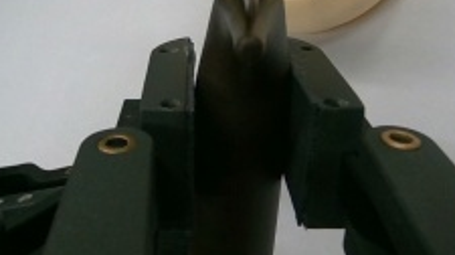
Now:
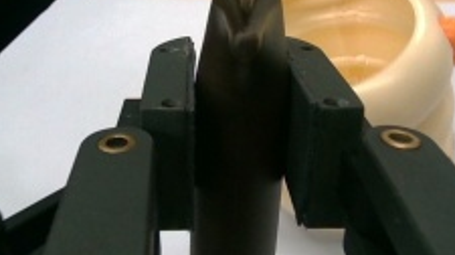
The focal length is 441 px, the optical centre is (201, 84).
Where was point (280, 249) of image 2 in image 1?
hidden
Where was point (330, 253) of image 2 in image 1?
hidden
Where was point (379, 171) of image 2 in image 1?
on the gripper
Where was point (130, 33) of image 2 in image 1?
out of view
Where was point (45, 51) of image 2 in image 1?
out of view
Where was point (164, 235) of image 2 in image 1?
hidden
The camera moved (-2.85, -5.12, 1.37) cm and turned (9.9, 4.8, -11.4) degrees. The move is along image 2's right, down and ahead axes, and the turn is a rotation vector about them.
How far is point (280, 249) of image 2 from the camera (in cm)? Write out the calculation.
Match in image 1: hidden, so can't triangulate
Depth ≈ 23.6 cm
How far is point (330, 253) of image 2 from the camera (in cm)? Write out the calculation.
Match in image 1: hidden, so can't triangulate
Depth ≈ 22.4 cm
